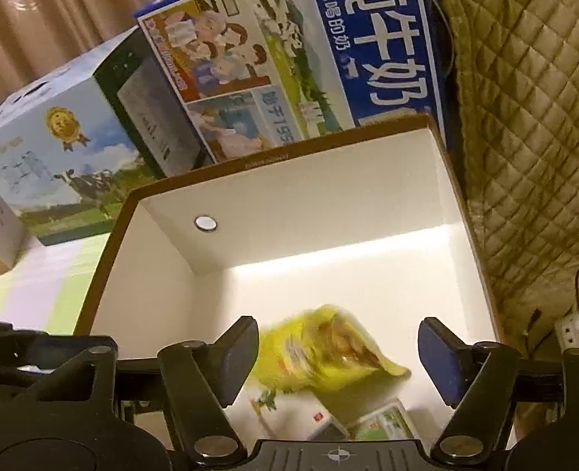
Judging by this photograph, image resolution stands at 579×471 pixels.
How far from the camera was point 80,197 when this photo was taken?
0.480 metres

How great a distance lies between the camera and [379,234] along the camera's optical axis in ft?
1.157

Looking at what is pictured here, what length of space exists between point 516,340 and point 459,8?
479 mm

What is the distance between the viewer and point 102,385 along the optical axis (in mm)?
74

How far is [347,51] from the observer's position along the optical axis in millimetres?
346

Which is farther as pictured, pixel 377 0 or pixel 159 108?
pixel 159 108

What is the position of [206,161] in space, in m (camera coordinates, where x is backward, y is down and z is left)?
(-0.551, -0.098, 0.113)

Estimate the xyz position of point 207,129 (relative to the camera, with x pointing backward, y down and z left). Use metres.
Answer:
(-0.463, -0.119, 0.095)

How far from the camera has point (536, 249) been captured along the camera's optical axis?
530 millimetres

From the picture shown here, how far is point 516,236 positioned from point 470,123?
18.9 cm

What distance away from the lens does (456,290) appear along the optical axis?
30.0 cm

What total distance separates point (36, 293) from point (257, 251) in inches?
13.88

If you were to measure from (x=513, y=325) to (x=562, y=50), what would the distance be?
421mm

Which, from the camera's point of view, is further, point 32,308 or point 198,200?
point 32,308

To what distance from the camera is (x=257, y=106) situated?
0.420 m

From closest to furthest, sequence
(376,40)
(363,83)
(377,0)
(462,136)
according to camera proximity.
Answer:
(377,0) → (376,40) → (363,83) → (462,136)

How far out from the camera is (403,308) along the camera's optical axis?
308mm

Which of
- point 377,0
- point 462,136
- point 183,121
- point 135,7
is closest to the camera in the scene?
point 377,0

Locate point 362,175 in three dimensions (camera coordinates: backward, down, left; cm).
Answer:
(-30.6, -4.5, -5.4)

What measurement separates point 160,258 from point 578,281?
599 mm

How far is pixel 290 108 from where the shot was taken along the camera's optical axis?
41.2 centimetres

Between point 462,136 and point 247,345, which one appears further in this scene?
point 462,136

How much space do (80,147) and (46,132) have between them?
4.7 centimetres
